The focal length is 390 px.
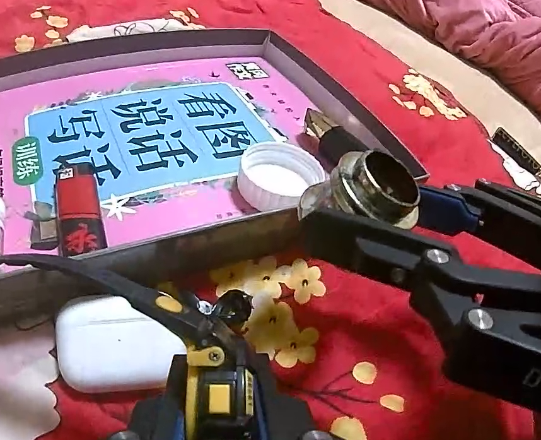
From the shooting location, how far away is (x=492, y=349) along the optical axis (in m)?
0.077

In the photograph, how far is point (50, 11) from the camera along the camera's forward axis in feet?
1.099

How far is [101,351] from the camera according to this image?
14.3cm

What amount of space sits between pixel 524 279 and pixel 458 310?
2.8 cm

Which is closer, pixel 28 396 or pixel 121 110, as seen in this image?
pixel 28 396

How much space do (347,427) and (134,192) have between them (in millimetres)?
165

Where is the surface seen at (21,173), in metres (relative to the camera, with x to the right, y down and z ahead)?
(-0.150, -0.033, 0.200)

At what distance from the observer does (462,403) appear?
17.1cm

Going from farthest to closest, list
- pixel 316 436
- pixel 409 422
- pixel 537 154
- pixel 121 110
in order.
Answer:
1. pixel 537 154
2. pixel 121 110
3. pixel 409 422
4. pixel 316 436

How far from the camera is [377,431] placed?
15.3 centimetres

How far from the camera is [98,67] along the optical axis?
29.2 centimetres

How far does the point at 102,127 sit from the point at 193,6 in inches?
11.41

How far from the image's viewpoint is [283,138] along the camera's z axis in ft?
0.907

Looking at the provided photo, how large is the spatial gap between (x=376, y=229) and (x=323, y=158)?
0.512 feet

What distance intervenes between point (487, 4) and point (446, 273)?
790mm

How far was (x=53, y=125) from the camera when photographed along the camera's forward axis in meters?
0.235

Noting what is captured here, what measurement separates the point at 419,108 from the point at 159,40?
27.2 centimetres

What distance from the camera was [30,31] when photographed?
0.309 metres

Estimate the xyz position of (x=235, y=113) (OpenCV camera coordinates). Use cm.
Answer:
(-2.5, -8.1, 28.5)

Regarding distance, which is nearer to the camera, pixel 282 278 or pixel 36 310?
pixel 36 310

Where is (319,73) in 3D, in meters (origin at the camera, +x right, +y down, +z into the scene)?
(0.044, -0.125, 0.314)

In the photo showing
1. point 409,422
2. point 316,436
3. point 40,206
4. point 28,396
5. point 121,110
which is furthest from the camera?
point 121,110

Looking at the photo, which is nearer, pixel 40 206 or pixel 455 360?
pixel 455 360
